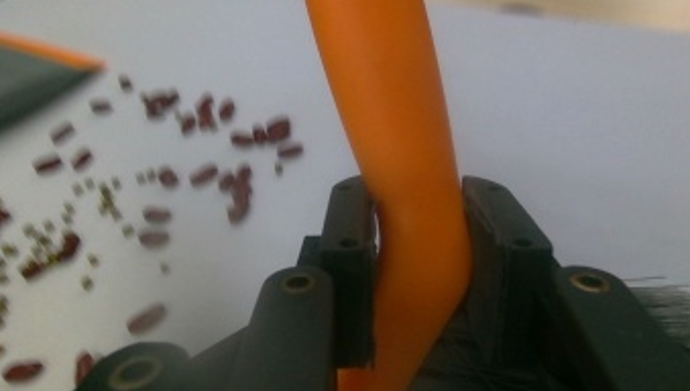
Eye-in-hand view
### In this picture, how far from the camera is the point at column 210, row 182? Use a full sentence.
The depth of the point at column 210, row 182 is 25.5 cm.

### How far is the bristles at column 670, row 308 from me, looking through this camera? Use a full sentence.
The camera is separated from the bristles at column 670, row 308 by 16.2 cm.

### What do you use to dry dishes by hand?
A tea towel

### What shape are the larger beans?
Small elongated ovals

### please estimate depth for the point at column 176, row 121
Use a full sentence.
The point at column 176, row 121 is at a depth of 29.9 cm.

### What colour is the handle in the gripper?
The handle is orange.

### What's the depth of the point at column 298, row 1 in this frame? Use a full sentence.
Judging by eye, the point at column 298, row 1 is 37.1 cm from the camera.

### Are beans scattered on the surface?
Yes, beans are scattered across the surface.

